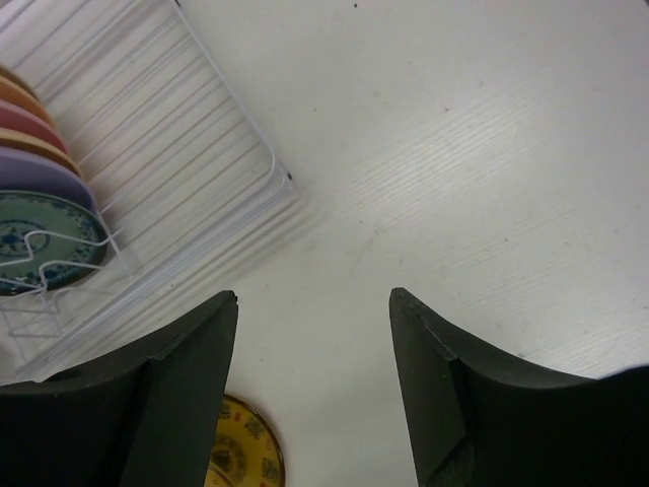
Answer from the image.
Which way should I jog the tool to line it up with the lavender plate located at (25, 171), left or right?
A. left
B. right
A

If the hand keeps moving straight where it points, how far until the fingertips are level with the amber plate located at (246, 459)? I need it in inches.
0.4 inches.

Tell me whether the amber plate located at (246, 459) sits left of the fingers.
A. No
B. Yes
B

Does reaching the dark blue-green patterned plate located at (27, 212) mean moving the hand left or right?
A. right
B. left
B

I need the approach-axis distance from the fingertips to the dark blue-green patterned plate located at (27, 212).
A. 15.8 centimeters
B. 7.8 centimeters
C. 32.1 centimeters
A

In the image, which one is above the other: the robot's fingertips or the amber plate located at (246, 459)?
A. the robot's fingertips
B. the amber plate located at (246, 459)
A

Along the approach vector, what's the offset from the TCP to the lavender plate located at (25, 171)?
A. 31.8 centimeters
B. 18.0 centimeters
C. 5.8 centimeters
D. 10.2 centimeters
B

